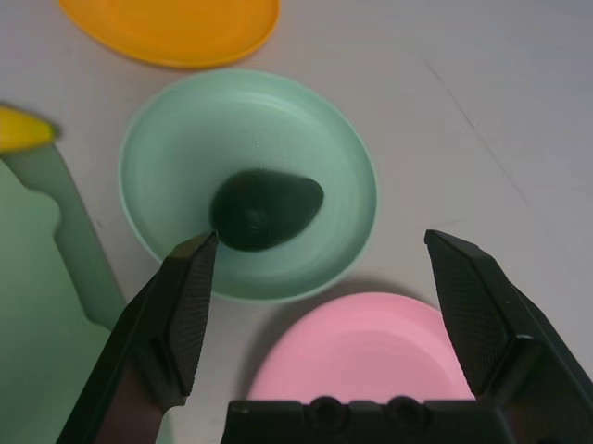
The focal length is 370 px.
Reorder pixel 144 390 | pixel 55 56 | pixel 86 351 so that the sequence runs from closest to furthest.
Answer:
1. pixel 144 390
2. pixel 86 351
3. pixel 55 56

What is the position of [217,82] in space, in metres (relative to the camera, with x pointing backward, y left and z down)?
(-0.296, 0.061, -0.112)

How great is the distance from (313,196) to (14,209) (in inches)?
7.61

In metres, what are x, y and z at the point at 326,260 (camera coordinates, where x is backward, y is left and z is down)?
(-0.265, -0.025, 0.029)

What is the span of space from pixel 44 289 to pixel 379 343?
0.720 ft

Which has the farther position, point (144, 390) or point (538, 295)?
point (538, 295)

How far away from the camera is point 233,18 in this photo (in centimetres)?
33.8

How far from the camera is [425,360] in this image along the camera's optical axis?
259 millimetres

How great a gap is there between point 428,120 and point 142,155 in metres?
0.27

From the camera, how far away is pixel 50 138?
249mm

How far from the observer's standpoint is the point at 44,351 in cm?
20.7

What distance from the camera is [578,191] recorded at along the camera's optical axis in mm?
378

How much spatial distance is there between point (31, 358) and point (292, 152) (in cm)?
22.0

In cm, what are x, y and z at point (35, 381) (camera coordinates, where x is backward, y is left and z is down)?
(-20.1, 14.3, 9.0)

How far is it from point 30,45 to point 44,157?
101mm

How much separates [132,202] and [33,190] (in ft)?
0.21

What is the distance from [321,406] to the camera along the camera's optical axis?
0.206 feet

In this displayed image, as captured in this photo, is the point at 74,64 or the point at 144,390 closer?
the point at 144,390

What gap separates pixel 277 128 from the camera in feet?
0.99

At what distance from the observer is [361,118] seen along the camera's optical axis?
33.7cm

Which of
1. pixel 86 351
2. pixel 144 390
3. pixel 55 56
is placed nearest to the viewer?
pixel 144 390

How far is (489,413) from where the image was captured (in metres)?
0.06
